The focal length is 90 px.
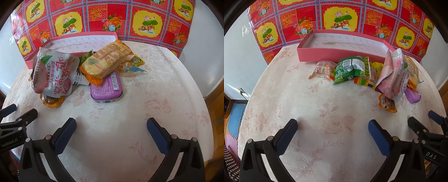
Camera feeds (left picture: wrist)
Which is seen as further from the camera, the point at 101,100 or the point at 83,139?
the point at 101,100

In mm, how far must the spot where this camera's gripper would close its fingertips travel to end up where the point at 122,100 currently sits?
30

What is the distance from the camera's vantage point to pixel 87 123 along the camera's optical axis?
11.1 cm

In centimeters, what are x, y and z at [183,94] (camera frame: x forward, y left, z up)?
(13.8, -15.4, -0.1)

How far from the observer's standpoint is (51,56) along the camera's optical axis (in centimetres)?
8.7

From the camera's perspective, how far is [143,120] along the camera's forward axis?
114 millimetres

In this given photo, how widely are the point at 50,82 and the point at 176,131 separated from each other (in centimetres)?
20.8

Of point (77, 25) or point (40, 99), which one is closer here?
point (40, 99)

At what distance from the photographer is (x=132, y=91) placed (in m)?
0.14

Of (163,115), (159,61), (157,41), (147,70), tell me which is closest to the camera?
(163,115)

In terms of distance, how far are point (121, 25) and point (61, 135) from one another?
34.1 centimetres

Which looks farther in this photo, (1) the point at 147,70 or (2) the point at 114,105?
(1) the point at 147,70

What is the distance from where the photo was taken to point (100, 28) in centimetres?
24.5

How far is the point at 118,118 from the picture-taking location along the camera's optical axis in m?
0.12

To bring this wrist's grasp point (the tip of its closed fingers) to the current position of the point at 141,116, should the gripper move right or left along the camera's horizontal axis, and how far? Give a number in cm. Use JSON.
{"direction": "right", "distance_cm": 4.1}

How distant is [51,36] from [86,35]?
162 millimetres

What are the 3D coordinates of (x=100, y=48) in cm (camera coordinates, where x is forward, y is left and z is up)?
(22.5, 3.4, 13.4)

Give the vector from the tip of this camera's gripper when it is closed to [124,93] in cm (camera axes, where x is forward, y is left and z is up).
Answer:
(1.0, -2.0, 3.7)

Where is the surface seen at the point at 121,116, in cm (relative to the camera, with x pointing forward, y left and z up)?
(11.7, -1.3, -3.2)

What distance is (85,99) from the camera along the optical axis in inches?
5.19

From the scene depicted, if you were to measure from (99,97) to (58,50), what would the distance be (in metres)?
0.25

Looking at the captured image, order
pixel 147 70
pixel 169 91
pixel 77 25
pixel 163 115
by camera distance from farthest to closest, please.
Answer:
pixel 77 25
pixel 147 70
pixel 169 91
pixel 163 115

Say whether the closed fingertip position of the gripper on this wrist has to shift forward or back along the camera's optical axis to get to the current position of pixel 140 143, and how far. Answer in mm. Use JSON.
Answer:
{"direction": "back", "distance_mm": 34}

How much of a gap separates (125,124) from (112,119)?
19 millimetres

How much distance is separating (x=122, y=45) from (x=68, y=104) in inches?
5.51

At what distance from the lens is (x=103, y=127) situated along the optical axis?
10.8cm

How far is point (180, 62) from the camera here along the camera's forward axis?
0.19 metres
